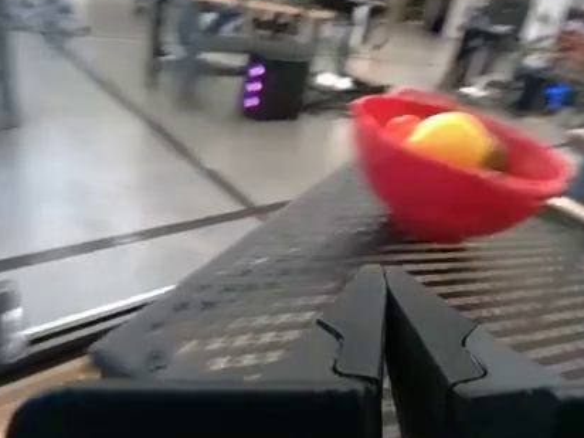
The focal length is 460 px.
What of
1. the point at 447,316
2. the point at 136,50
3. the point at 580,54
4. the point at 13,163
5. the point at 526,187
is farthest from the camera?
the point at 580,54

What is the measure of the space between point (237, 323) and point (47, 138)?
9.182 ft

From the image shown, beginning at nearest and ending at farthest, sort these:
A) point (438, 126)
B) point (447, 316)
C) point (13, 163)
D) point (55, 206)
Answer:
1. point (447, 316)
2. point (438, 126)
3. point (55, 206)
4. point (13, 163)

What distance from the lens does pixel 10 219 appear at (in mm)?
1925

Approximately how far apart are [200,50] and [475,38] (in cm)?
350.5

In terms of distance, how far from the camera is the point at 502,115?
509.8 cm

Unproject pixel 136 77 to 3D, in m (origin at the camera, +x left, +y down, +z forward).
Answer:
(1.266, -1.170, 3.905)

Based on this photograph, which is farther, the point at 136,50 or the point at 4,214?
the point at 136,50

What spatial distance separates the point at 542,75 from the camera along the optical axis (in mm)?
5223

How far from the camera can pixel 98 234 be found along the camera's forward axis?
6.383 feet

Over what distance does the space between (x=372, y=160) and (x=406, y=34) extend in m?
6.125

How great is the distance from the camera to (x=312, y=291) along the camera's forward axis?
237 millimetres

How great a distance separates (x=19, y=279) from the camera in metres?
1.634

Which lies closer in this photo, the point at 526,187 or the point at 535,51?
the point at 526,187

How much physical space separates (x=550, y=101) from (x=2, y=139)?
549.0 centimetres

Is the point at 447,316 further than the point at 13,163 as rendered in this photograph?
No

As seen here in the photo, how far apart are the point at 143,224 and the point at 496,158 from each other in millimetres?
1911

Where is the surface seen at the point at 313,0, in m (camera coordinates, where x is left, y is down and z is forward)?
(-0.184, -1.762, 3.678)

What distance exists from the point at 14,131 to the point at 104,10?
11.122 ft

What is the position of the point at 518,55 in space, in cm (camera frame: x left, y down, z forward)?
(-274.7, -198.2, 529.2)

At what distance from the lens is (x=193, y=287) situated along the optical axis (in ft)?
0.730

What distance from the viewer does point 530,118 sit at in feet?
17.472

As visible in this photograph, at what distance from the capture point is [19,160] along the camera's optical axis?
235.7cm
